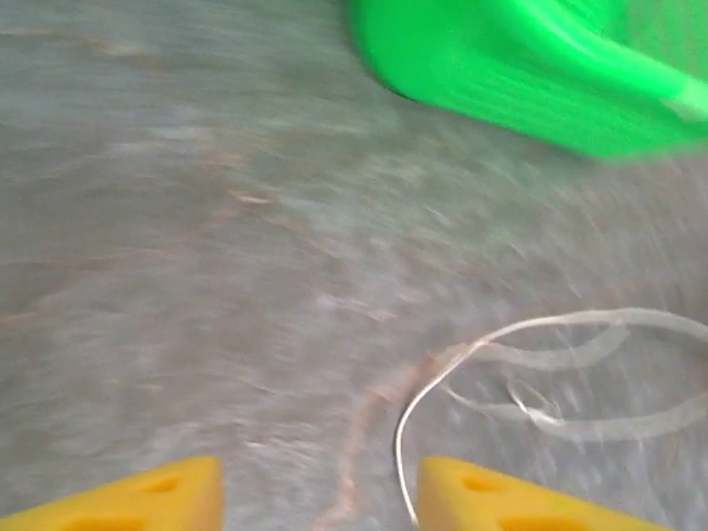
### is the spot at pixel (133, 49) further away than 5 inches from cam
Yes.

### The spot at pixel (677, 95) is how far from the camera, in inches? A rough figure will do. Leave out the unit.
8

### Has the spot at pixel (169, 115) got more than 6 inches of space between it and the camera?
Yes.

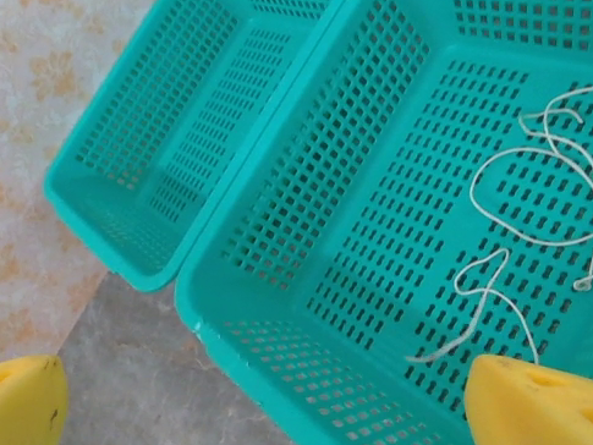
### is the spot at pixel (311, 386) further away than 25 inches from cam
No.

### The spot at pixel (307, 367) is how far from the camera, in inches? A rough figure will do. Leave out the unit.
13

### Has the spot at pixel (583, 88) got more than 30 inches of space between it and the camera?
No.

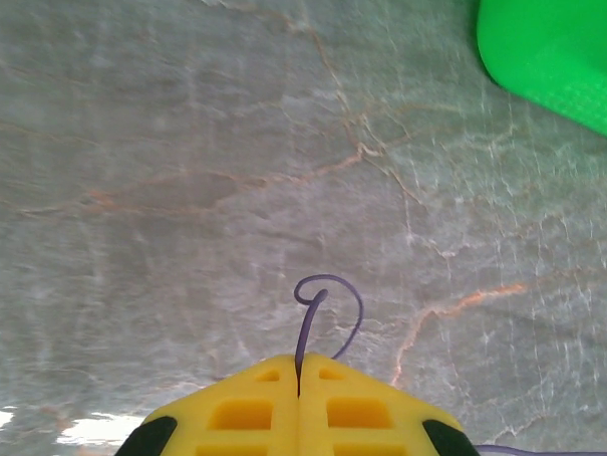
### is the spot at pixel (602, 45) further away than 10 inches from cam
No.

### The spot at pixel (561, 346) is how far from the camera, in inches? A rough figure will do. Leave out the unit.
10

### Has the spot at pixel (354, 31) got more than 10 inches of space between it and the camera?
No.

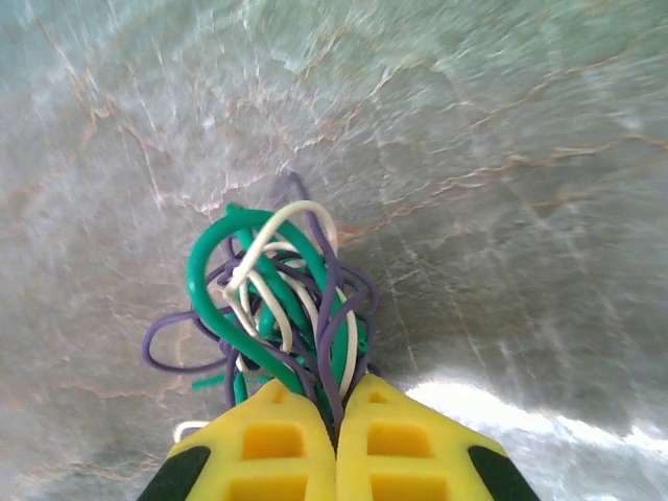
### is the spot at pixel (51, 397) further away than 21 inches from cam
No.

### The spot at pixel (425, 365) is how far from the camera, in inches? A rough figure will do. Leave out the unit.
5

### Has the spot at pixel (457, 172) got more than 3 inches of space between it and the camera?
Yes.

